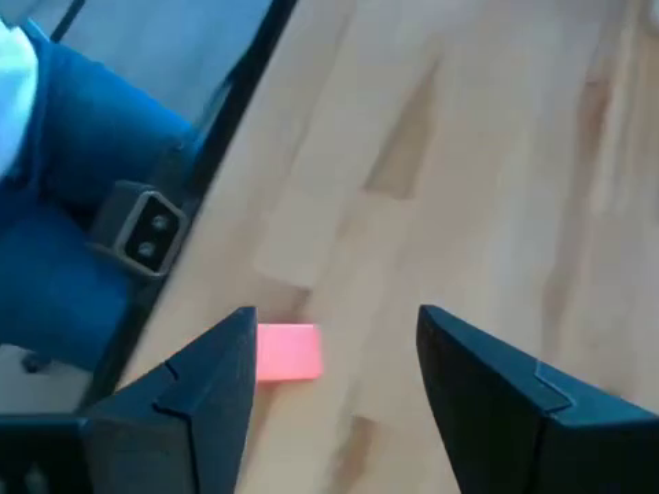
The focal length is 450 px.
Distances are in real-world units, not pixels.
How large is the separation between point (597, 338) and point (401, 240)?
11.0 centimetres

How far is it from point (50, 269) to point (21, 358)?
0.749 metres

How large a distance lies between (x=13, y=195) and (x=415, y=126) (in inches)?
25.23

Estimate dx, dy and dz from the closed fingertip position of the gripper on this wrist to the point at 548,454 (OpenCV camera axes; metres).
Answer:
(0.026, 0.009, -0.048)

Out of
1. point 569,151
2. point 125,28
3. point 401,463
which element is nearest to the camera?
point 401,463

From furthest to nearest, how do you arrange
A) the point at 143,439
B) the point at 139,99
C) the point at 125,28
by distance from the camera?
the point at 125,28, the point at 139,99, the point at 143,439

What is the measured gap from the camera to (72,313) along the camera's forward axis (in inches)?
24.77

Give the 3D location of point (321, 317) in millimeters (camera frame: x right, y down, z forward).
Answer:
(-5, 41, 257)

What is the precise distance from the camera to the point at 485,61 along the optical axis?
0.302 m

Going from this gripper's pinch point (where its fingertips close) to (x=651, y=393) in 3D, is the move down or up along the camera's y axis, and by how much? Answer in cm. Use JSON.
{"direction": "down", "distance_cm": 5.0}

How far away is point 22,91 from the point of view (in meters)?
0.607

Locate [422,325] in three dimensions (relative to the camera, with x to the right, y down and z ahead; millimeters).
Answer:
(21, 18, 105)

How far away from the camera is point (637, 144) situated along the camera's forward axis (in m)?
0.263

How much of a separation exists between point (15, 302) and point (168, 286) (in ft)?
1.610

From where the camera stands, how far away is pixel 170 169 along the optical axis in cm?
28.0

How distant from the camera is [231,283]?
27.5 centimetres

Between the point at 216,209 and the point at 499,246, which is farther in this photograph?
the point at 216,209

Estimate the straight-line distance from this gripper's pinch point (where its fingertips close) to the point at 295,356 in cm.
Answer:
14.2

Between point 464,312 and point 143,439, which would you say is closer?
point 143,439

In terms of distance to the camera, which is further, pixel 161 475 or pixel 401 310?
pixel 401 310

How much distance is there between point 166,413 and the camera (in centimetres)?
5.7

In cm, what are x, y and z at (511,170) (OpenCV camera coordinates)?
(10.7, -4.5, 27.1)

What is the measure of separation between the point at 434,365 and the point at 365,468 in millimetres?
154

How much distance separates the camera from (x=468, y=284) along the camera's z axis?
9.84 inches

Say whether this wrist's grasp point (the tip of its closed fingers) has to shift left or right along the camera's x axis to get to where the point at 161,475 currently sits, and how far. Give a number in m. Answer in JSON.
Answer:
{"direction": "left", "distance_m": 0.022}

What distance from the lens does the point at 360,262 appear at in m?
0.266

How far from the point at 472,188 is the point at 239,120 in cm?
16.9
